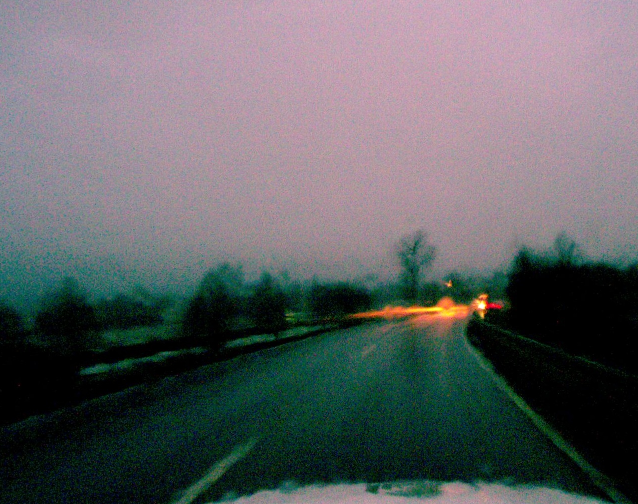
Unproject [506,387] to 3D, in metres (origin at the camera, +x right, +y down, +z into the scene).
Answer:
(3.30, 2.36, 7.91)

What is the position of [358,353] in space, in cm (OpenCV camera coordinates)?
(119, 292, 1372)

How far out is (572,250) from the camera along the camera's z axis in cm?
3754

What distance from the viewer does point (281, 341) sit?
19916mm

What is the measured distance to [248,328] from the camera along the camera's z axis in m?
16.3

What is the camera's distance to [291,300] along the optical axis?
2110 cm

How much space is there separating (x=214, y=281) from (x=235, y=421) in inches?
3056

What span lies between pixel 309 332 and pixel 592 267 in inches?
563

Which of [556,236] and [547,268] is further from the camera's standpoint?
[556,236]

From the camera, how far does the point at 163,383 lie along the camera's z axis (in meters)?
9.97

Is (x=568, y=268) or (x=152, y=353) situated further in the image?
(x=568, y=268)

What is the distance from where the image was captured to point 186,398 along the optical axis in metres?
7.87

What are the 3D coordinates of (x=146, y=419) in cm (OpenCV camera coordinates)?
(-219, 218, 656)

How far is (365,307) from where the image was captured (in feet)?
203

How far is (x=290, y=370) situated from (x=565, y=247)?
2883 cm

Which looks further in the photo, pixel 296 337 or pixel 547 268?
pixel 547 268

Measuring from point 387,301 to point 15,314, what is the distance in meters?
27.8

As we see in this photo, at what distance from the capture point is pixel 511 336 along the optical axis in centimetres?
1171

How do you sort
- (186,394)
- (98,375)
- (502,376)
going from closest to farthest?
(186,394), (502,376), (98,375)

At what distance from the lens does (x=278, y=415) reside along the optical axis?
6413 millimetres

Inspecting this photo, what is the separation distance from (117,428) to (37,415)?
1692 millimetres

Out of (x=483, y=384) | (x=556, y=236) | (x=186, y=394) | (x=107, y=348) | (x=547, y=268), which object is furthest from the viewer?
(x=556, y=236)

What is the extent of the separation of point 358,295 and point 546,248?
36.2 metres
